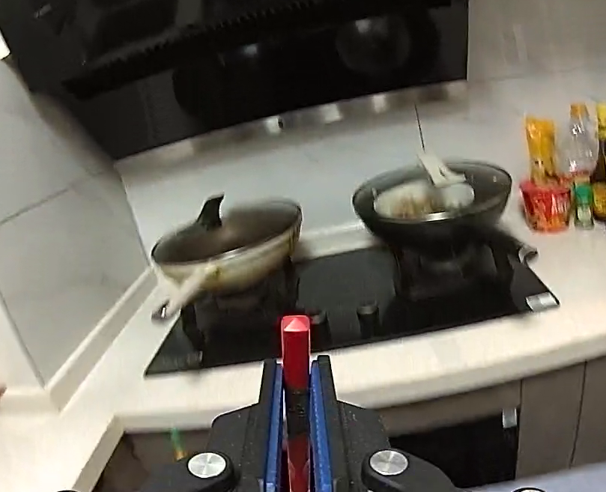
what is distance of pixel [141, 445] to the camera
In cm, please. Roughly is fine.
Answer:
Somewhere near 77 cm.
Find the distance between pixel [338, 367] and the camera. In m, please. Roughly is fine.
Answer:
Around 0.73 m.
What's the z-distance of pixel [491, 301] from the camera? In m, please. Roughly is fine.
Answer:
It's 0.78 m away.
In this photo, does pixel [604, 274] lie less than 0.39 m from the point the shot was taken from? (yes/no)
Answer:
No
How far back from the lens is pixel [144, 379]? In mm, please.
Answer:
I'd say 819 mm.
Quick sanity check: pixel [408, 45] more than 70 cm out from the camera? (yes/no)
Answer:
Yes
